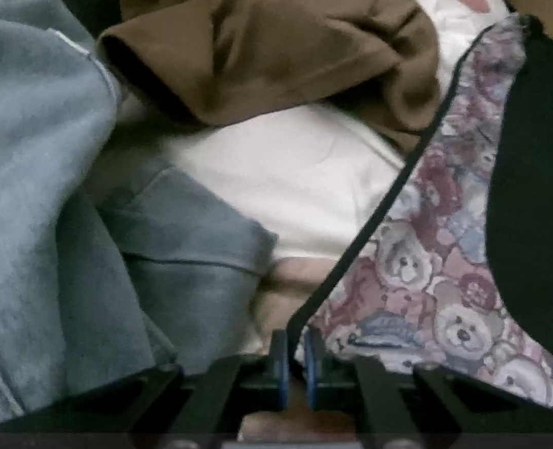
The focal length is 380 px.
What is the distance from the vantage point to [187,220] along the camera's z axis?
190mm

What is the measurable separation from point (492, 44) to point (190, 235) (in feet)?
1.154

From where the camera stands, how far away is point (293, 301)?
0.643 feet

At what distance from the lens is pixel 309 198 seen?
0.231 meters

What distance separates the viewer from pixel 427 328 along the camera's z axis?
0.622 feet

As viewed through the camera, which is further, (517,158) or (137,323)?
(517,158)

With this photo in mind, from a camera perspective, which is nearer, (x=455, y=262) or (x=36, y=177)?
(x=36, y=177)

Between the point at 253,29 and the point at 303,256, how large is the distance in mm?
169

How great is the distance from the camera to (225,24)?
0.852 feet

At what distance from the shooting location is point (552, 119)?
29.3 centimetres

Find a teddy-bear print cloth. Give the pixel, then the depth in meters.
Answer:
(424, 279), 0.206 meters

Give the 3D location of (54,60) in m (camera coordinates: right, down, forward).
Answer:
(-0.101, -0.076, 0.137)

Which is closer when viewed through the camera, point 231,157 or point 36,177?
point 36,177

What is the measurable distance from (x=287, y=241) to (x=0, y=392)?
0.560ft

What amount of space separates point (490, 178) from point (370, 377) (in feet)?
0.743

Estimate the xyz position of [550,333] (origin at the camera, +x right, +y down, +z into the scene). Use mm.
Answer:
(176, 67, 186)

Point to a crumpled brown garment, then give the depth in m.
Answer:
[256,24], 0.245 m

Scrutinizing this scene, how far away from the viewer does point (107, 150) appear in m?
0.245

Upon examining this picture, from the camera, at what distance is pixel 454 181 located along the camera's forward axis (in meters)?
0.235
